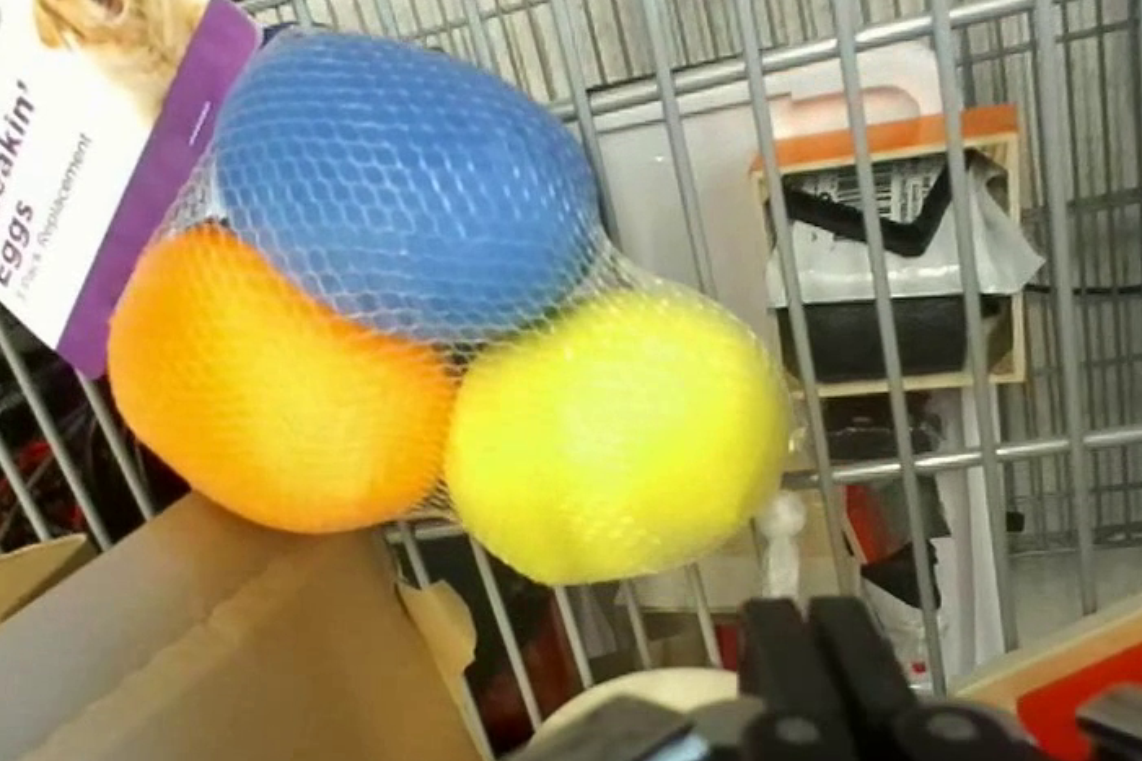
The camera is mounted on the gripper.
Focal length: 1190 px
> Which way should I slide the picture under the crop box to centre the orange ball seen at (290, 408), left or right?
Right
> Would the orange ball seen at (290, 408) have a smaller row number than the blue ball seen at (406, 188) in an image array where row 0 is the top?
No
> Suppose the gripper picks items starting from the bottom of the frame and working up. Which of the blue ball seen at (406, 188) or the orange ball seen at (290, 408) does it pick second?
The blue ball
